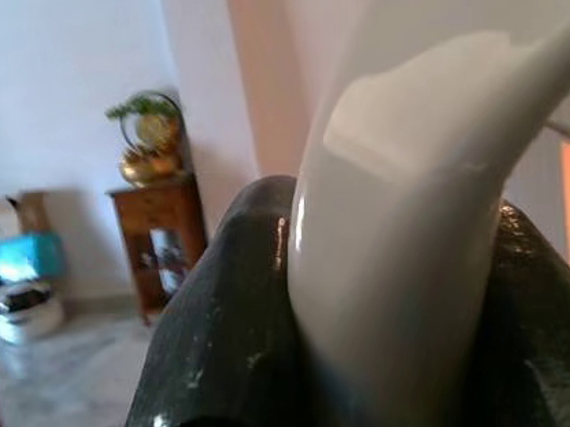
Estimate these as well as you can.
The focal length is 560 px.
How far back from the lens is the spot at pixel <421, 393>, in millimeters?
I'd say 59 millimeters.

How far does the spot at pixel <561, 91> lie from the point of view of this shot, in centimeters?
The spot at pixel <561, 91> sits about 6.1 centimeters away.

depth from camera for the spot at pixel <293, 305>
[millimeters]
Its depth is about 62 millimeters.

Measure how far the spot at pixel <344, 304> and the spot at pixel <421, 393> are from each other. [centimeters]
Around 1.3 centimeters.

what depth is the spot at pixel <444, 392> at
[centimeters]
Approximately 6.0 centimeters.

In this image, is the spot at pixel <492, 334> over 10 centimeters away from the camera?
Nope.

